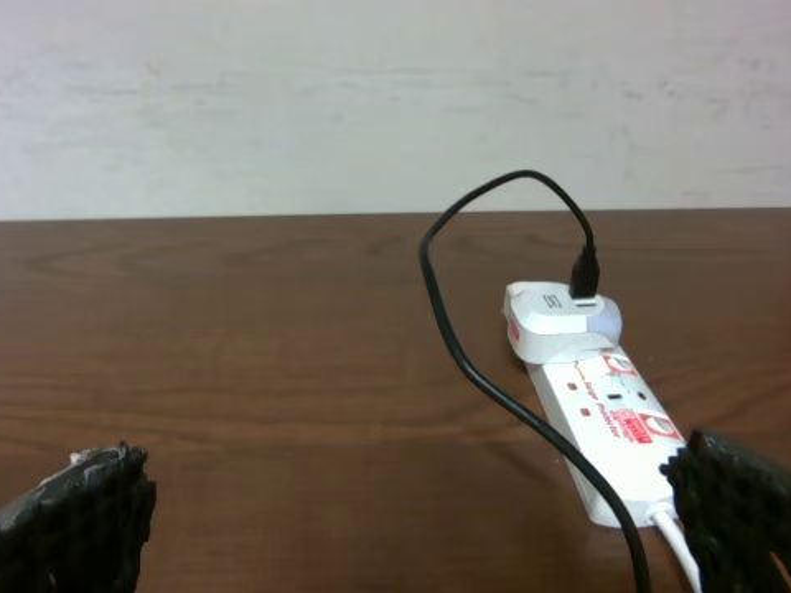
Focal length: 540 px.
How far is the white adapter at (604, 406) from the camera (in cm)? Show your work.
Actual span ~ 15.7 cm
Endpoints: (542, 282), (657, 512)
Span in pixels = sqrt((657 - 542)**2 + (512 - 282)**2) = 257 px
Depth = focal length * actual span / span in pixels = 540 * 15.7 / 257 = 33.0 cm
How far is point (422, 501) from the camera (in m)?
0.285
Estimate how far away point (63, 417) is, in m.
0.341
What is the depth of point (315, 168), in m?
0.593
